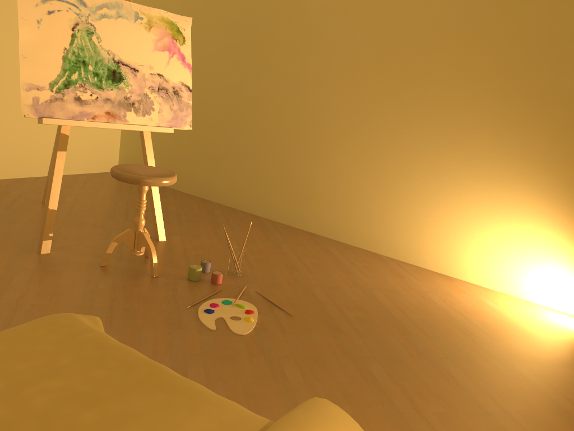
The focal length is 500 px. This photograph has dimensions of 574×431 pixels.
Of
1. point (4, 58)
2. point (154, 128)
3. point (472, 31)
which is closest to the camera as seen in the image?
point (154, 128)

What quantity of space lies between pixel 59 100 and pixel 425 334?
2.31m

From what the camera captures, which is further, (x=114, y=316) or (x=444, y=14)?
(x=444, y=14)

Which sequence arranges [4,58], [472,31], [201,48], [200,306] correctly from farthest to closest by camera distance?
[201,48] → [4,58] → [472,31] → [200,306]

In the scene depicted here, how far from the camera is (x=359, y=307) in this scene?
278cm

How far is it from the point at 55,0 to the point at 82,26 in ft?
0.57

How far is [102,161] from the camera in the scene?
4.96 metres

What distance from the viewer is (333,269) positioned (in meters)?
3.33

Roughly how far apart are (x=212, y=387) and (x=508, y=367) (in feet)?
4.73

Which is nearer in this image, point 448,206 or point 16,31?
point 448,206

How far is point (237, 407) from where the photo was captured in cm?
107

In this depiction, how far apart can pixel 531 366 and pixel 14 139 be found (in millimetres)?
4075

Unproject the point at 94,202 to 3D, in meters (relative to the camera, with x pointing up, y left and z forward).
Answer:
(0.10, 1.52, 3.91)

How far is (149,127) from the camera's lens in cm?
306

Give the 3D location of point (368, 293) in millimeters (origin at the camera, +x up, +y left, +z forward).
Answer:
(-470, -494, 3010)

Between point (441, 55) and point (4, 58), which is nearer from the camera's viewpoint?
point (441, 55)

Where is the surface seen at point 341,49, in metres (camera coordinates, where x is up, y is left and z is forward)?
(1.27, -0.42, 3.79)

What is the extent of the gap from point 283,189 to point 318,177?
0.35m

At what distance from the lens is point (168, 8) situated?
4553 millimetres

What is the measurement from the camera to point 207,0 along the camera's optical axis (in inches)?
171

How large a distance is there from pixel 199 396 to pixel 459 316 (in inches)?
85.9

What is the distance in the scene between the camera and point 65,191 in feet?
13.4

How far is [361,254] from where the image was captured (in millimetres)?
3759
